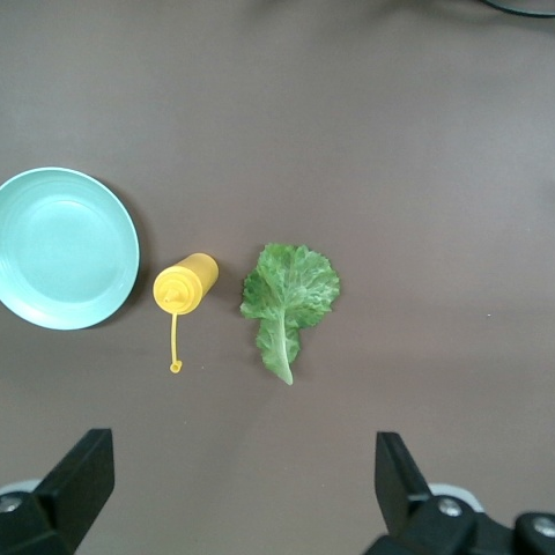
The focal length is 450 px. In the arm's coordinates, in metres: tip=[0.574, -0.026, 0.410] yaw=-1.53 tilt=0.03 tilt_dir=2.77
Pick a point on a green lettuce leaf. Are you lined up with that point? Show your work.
Green lettuce leaf: pixel (291, 288)
Going straight down, the gripper lands at: (270, 281)
Gap right in the image ≈ 0.027 m
Gap up in the image ≈ -0.010 m
Image right, in the arm's axes = (cos(yaw), sin(yaw)) = (cos(-1.53), sin(-1.53)) = (0.041, -0.999)
Image up, in the arm's axes = (-sin(yaw), cos(yaw)) = (0.999, 0.041)
Move = gap right · image right + gap up · image up = 0.027 · (0.041, -0.999) + (-0.010) · (0.999, 0.041) = (-0.009, -0.027) m
Goal = tip + move = (0.574, -0.026) + (-0.009, -0.027) = (0.565, -0.053) m
Distance to move = √((-0.009)² + (-0.027)²) = 0.028 m
Lined up (within 0.02 m)? 0.028 ≥ 0.02, so no
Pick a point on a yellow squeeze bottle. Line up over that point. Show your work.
Yellow squeeze bottle: pixel (184, 283)
Going straight down, the gripper lands at: (270, 281)
Gap right in the image ≈ -0.078 m
Gap up in the image ≈ 0.017 m
Image right, in the arm's axes = (cos(yaw), sin(yaw)) = (cos(-1.53), sin(-1.53)) = (0.041, -0.999)
Image up, in the arm's axes = (-sin(yaw), cos(yaw)) = (0.999, 0.041)
Move = gap right · image right + gap up · image up = -0.078 · (0.041, -0.999) + 0.017 · (0.999, 0.041) = (0.014, 0.079) m
Goal = tip + move = (0.574, -0.026) + (0.014, 0.079) = (0.588, 0.053) m
Distance to move = √(0.014² + 0.079²) = 0.080 m
Lined up already (within 0.02 m)? 0.080 ≥ 0.02, so no
